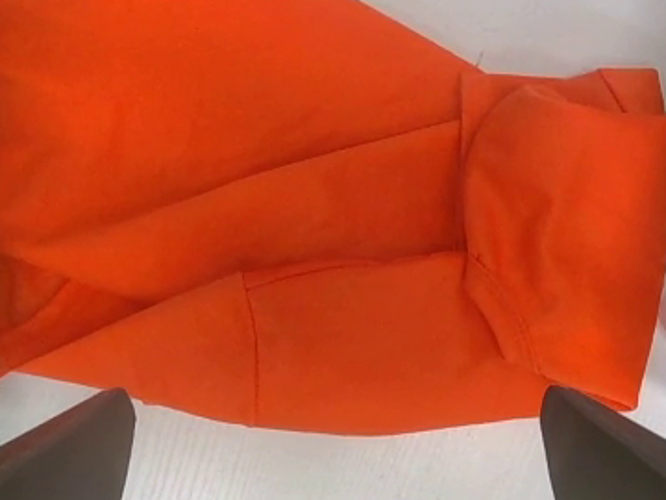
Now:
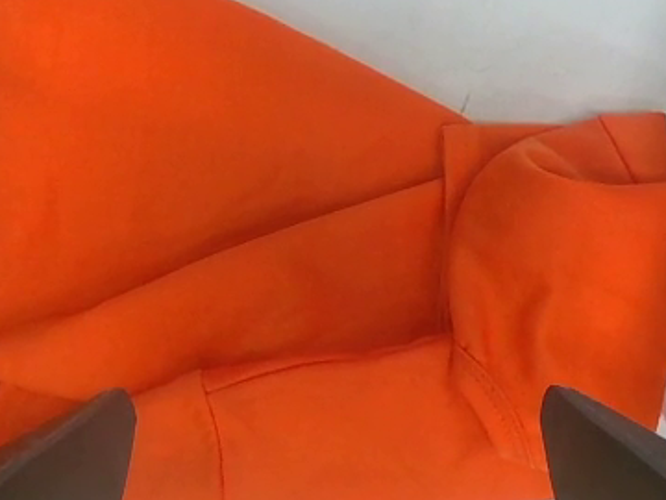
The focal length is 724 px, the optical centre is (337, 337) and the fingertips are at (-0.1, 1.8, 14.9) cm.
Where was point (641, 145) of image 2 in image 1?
[634, 92]
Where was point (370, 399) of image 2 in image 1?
[392, 301]
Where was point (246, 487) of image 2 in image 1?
[278, 381]
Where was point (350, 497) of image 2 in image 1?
[373, 395]
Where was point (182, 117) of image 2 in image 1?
[235, 59]
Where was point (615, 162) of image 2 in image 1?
[611, 105]
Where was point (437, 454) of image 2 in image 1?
[451, 359]
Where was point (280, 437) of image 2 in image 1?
[310, 334]
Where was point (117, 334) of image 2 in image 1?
[169, 238]
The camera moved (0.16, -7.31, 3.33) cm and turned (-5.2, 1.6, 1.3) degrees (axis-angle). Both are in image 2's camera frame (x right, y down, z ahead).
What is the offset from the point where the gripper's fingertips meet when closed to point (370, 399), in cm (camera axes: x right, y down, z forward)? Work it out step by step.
In image 1: (392, 301)
Lens distortion: small
With the camera's turn undone = (392, 301) rotated by (5.2, -1.6, -1.3) degrees = (370, 234)
Shift in y = 234 - 399 = -165 px
Pixels from centre = 234 - 337 = -103 px
Depth = (focal length * move down - pixels from centre * move ahead) / shift = (724 * (-7.31) - (-103) * 3.33) / (-165) = (-5292.44 - (-342.99)) / (-165) = -4949.45 / (-165) = 30.0 cm
Right of the camera = (x - centre x) * depth / focal length = (370 - 337) * 30.0 / 724 = 1.4 cm
Down from the camera = (y - centre y) * depth / focal length = (399 - 337) * 30.0 / 724 = 2.6 cm
From the fingertips = (right, down, depth) - fingertips = (1.4, 2.6, 30.0) - (-0.1, 1.8, 14.9) = (1.5, 0.8, 15.1) cm
If I closed now, would that point be between the fingertips? no
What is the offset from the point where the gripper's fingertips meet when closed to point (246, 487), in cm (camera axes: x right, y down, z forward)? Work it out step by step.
In image 1: (278, 381)
Lens distortion: small
With the camera's turn undone = (278, 381) rotated by (5.2, -1.6, -1.3) degrees = (258, 317)
Shift in y = 317 - 487 = -170 px
Pixels from centre = 317 - 337 = -20 px
Depth = (focal length * move down - pixels from centre * move ahead) / shift = (724 * (-7.31) - (-20) * 3.33) / (-170) = (-5292.44 - (-66.6)) / (-170) = -5225.84 / (-170) = 30.7 cm
Right of the camera = (x - centre x) * depth / focal length = (246 - 337) * 30.7 / 724 = -3.9 cm
Down from the camera = (y - centre y) * depth / focal length = (487 - 337) * 30.7 / 724 = 6.4 cm
From the fingertips = (right, down, depth) - fingertips = (-3.9, 6.4, 30.7) - (-0.1, 1.8, 14.9) = (-3.8, 4.6, 15.8) cm
If I closed now, would that point be between the fingertips? no
